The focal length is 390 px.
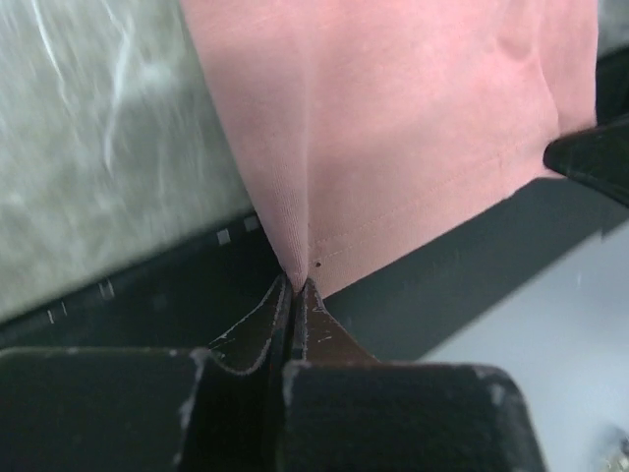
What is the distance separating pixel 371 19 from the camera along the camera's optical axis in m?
0.133

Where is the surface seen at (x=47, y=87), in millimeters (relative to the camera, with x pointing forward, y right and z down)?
(100, -70, -40)

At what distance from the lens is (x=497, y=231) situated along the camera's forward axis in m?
0.209

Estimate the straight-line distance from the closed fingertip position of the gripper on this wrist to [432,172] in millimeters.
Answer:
77

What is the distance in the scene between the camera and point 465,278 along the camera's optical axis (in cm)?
20.9

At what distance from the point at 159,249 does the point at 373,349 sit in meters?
0.116

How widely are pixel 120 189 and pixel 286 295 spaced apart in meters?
0.060

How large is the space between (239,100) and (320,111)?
3.0 cm

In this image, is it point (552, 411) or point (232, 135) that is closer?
point (232, 135)

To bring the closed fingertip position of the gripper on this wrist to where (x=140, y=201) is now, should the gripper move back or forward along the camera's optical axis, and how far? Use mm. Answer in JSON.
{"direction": "back", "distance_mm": 29}

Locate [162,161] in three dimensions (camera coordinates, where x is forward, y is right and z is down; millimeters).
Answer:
(120, -47, -24)

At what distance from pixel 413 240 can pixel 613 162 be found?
91mm

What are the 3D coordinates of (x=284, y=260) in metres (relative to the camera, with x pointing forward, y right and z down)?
(0.143, -0.011, 0.008)

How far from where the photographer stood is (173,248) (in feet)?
0.427

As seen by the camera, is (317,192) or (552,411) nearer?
(317,192)

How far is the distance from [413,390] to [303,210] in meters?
0.112

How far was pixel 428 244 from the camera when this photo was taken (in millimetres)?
185

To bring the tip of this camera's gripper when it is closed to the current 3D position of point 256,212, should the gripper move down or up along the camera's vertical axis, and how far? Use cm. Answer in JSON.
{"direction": "up", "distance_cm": 2.7}

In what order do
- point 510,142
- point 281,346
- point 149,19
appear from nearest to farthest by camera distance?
1. point 281,346
2. point 149,19
3. point 510,142

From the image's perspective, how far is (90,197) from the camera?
0.372 ft

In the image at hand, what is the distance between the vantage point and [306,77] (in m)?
0.129

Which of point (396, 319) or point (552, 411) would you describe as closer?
point (396, 319)

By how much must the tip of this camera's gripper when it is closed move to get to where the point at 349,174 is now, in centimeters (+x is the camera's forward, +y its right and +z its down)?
(0.1, 2.0, -4.3)

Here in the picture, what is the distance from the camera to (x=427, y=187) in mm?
170

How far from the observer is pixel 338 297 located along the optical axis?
169 millimetres

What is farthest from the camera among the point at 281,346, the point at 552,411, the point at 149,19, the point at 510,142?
the point at 552,411

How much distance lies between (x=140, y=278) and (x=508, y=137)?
0.550 ft
